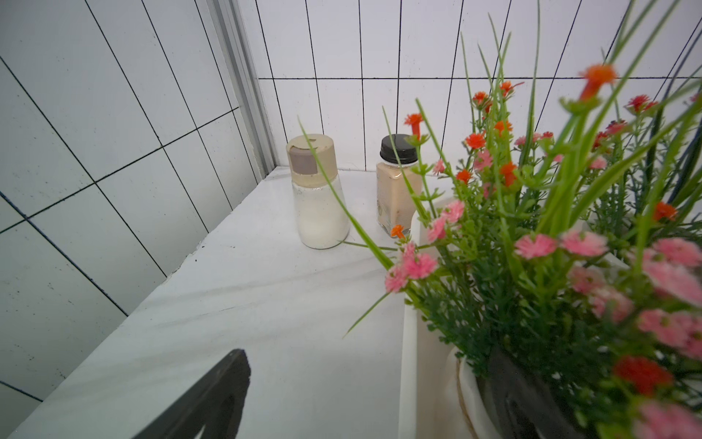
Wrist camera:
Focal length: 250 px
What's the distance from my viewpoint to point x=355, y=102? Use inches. 15.8 in.
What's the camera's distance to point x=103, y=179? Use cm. 24.9 cm.
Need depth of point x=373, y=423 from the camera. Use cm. 16.1 cm.
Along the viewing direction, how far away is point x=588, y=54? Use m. 0.309 m.
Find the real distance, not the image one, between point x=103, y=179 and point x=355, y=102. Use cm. 32.6 cm.
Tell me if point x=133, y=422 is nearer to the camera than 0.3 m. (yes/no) Yes.
